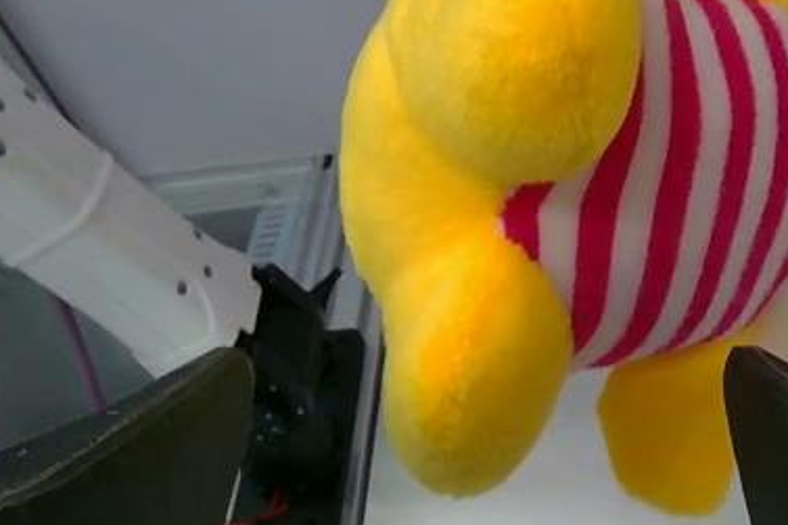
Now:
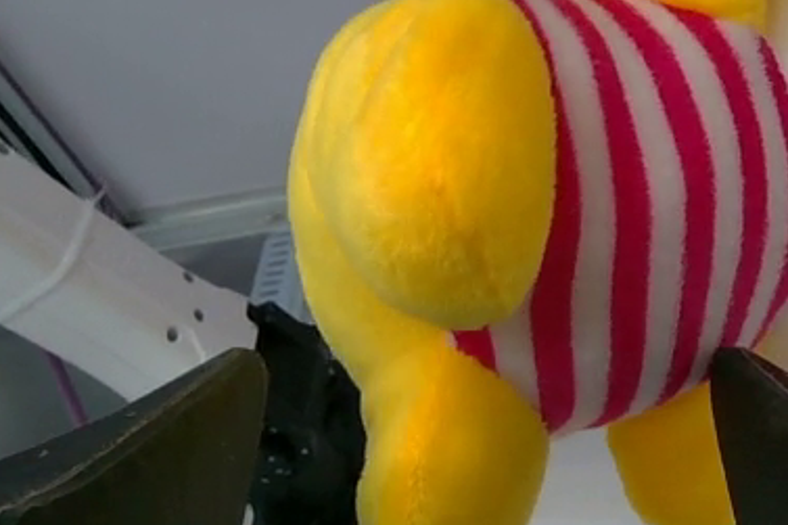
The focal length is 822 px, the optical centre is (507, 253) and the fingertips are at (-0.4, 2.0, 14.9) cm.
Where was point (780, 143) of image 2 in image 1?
out of view
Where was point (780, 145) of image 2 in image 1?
out of view
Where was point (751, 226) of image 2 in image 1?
[779, 176]
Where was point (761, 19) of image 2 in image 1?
out of view
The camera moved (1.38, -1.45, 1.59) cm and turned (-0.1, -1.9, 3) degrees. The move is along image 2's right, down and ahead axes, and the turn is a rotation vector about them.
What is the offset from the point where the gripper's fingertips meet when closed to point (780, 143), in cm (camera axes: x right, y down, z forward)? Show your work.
In image 1: out of view, so can't triangulate
Depth by eye ~ 13.2 cm
Right of the camera = (x - centre x) * depth / focal length = (780 - 507) * 13.2 / 822 = 4.4 cm
Down from the camera = (y - centre y) * depth / focal length = (143 - 253) * 13.2 / 822 = -1.8 cm
From the fingertips = (right, down, depth) - fingertips = (4.4, -1.8, 13.2) - (-0.4, 2.0, 14.9) = (4.8, -3.8, -1.7) cm
Between the fingers? no
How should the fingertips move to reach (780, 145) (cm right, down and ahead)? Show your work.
In image 1: out of view, so can't triangulate
Depth by eye ~ 13.1 cm
Right of the camera = (x - centre x) * depth / focal length = (780 - 507) * 13.1 / 822 = 4.4 cm
Down from the camera = (y - centre y) * depth / focal length = (145 - 253) * 13.1 / 822 = -1.7 cm
From the fingertips = (right, down, depth) - fingertips = (4.4, -1.7, 13.1) - (-0.4, 2.0, 14.9) = (4.8, -3.7, -1.8) cm
Between the fingers? no
